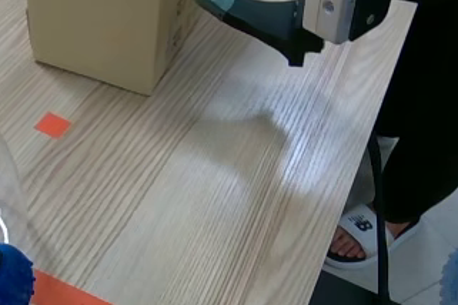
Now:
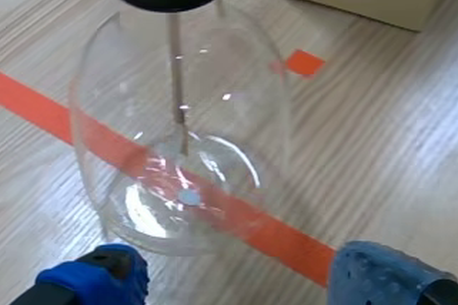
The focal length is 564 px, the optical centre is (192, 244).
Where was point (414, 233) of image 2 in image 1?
[136, 265]
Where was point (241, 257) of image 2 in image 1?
out of view
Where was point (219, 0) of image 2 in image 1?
out of view
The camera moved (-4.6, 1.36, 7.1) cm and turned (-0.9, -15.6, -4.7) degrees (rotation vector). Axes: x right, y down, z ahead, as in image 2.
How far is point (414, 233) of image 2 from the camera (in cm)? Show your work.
In image 1: (136, 265)
Lens distortion: small
Corrected for the turn = (136, 265) rotated by (0.9, 15.6, 4.7) degrees = (289, 258)
Disparity in x = 289 - 414 = -125 px
Pixels from centre = 289 - 192 = 97 px
Depth = (focal length × move right - pixels from centre × move ahead) / disparity = (564 × (-4.6) - 97 × 7.1) / (-125) = (-2594.4 - 688.7) / (-125) = -3283.1 / (-125) = 26.3 cm
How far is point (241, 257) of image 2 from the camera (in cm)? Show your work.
In image 1: out of view, so can't triangulate
Estimated depth ≈ 25.8 cm
